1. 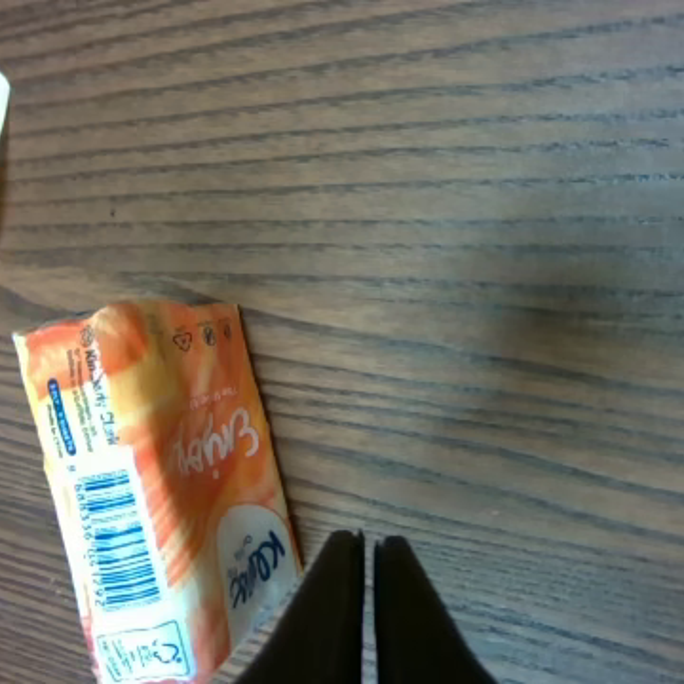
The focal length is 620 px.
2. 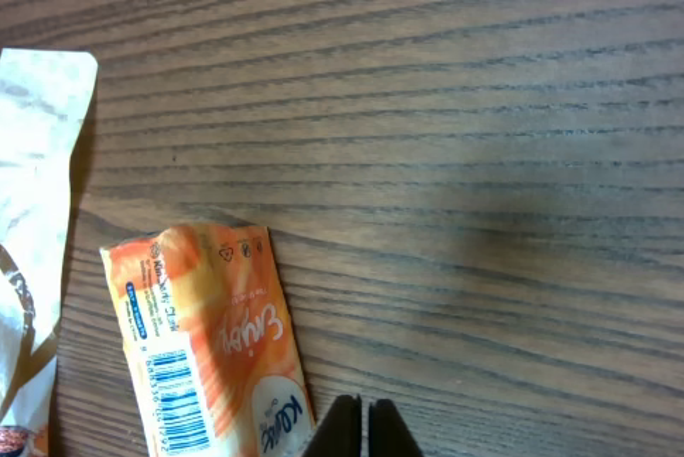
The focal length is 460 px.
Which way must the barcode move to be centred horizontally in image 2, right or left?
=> Right
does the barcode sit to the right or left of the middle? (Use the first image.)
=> Left
